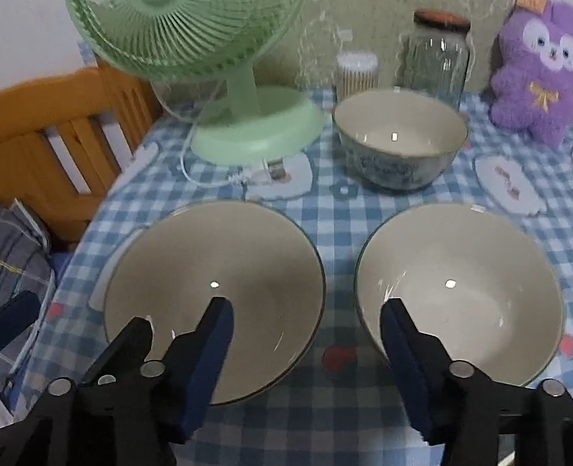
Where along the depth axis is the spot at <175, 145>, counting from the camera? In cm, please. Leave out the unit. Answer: 39
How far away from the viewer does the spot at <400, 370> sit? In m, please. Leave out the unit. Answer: 0.09
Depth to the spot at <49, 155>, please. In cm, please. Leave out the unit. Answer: 56
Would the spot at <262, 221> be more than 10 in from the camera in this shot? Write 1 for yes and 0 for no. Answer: 0
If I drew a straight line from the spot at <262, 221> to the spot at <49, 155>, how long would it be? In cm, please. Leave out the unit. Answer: 64
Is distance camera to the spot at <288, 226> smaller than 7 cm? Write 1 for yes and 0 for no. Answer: 0
